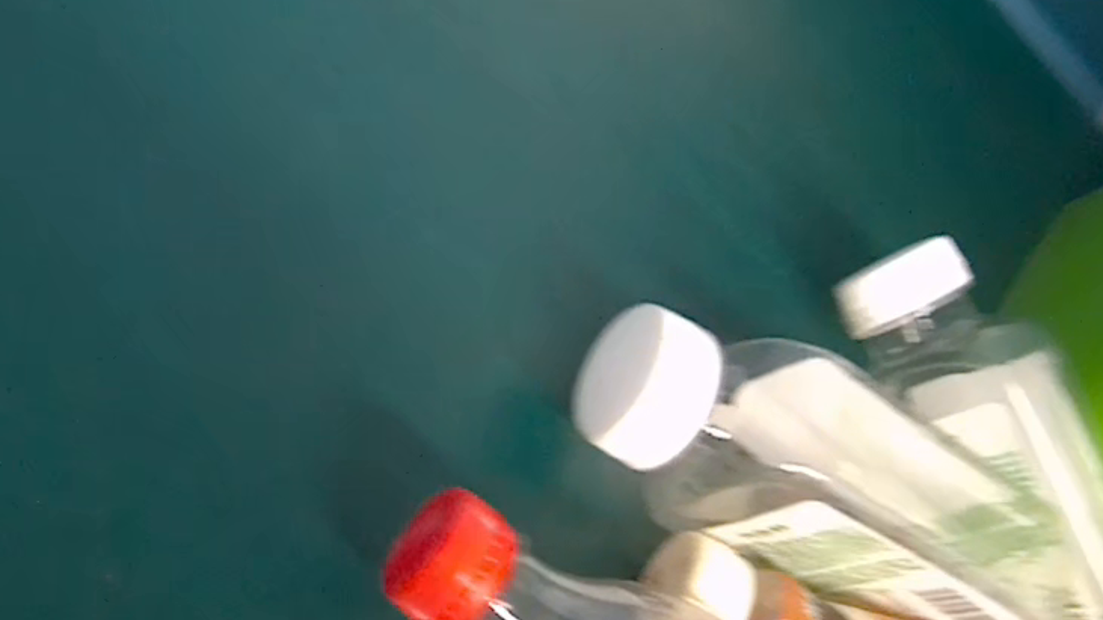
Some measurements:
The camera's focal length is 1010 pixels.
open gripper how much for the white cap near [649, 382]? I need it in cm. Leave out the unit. 3.5
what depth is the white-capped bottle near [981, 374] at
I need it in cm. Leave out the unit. 31.9
